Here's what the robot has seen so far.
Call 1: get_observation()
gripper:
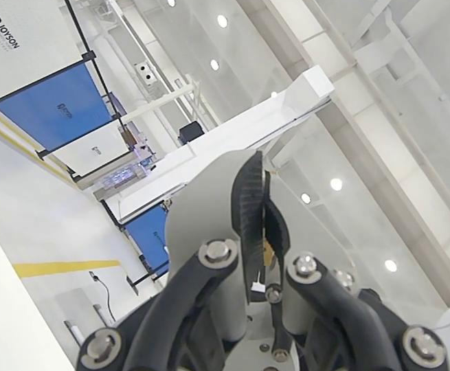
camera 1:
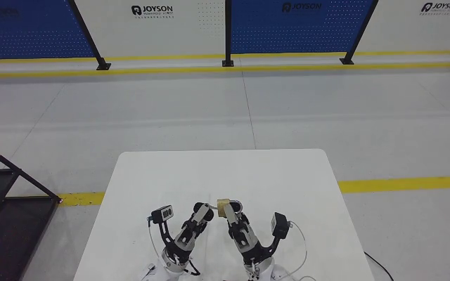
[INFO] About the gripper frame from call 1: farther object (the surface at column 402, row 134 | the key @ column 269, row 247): the surface at column 402, row 134
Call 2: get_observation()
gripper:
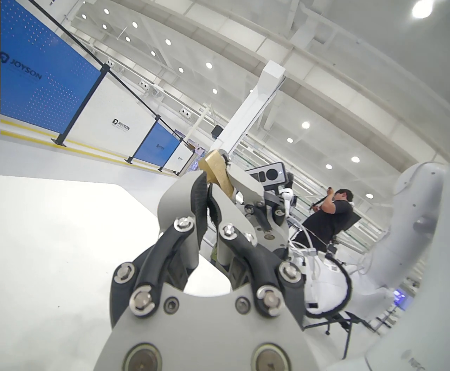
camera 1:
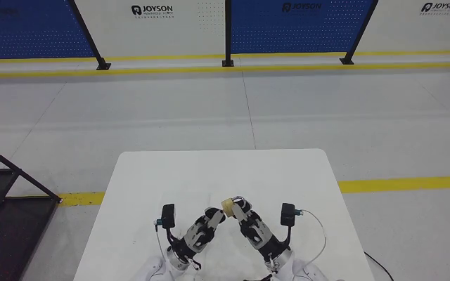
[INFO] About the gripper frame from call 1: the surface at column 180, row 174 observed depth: 6.12 meters
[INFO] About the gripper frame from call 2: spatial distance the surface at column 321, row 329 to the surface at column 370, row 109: 5.76 meters
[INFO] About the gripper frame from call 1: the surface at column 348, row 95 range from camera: 5.10 meters
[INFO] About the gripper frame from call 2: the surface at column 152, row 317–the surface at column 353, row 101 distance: 6.62 meters
